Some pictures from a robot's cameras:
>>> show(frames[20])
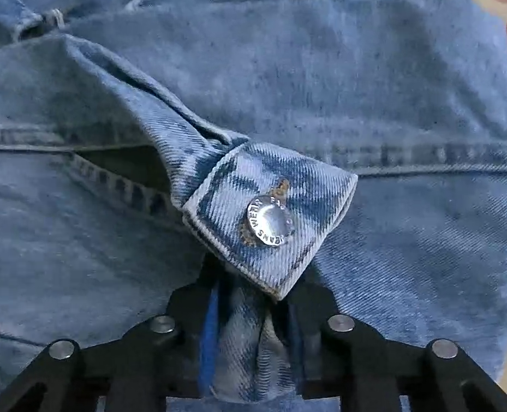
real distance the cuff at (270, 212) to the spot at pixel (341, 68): 0.078 m
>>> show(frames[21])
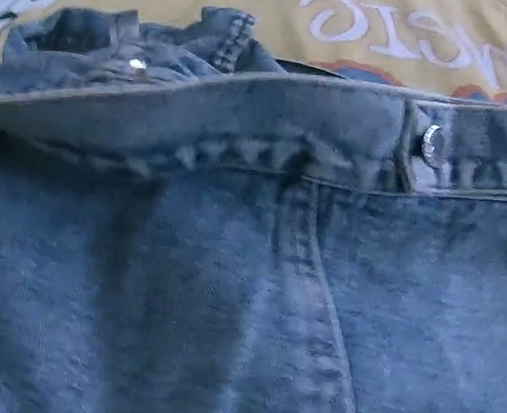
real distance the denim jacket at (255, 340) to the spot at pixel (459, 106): 0.115 m
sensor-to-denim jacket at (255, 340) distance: 0.117 m
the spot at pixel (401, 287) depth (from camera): 0.142 m
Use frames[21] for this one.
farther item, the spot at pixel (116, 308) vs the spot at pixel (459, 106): the spot at pixel (459, 106)
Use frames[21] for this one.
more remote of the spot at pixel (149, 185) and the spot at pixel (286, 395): the spot at pixel (149, 185)
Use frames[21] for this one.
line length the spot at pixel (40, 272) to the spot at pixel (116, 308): 0.031 m
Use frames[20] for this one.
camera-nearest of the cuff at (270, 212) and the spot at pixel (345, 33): the cuff at (270, 212)
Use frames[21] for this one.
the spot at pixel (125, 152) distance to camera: 0.146 m
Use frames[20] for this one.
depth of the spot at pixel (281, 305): 0.099 m
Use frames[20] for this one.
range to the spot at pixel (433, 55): 0.124 m
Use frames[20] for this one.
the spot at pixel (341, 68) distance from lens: 0.136 m
